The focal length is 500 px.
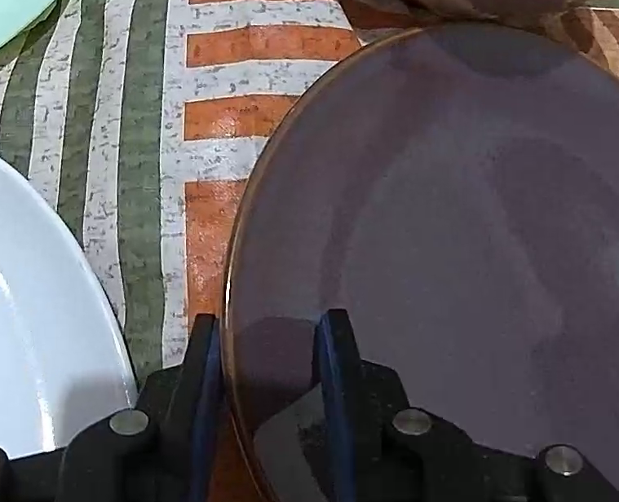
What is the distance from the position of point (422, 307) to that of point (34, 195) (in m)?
0.113

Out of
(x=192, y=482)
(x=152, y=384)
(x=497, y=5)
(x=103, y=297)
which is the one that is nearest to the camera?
(x=192, y=482)

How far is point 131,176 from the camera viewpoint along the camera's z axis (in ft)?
0.450

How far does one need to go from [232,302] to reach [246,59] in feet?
0.241

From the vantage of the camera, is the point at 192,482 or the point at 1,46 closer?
the point at 192,482

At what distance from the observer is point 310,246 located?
13.2 cm

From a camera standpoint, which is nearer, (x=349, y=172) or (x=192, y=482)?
(x=192, y=482)

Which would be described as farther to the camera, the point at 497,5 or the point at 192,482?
the point at 497,5

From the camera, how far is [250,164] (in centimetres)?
13.6

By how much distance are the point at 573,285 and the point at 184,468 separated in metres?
0.139

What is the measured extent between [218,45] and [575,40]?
0.513 feet

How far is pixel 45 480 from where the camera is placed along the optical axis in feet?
0.227

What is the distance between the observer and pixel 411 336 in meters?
0.135

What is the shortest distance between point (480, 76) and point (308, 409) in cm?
11.9

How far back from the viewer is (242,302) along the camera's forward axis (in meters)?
0.122

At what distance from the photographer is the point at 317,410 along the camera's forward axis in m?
0.119

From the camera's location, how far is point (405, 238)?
0.469ft

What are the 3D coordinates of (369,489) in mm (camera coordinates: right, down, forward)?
(10, 37, 72)

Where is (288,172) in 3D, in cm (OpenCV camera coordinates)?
(-0.6, -2.1, 13.1)

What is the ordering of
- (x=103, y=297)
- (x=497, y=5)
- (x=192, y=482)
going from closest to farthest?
(x=192, y=482), (x=103, y=297), (x=497, y=5)

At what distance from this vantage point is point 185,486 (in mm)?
71

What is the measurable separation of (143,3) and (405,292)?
125 mm

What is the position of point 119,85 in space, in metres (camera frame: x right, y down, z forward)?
(-0.059, -0.050, 0.141)
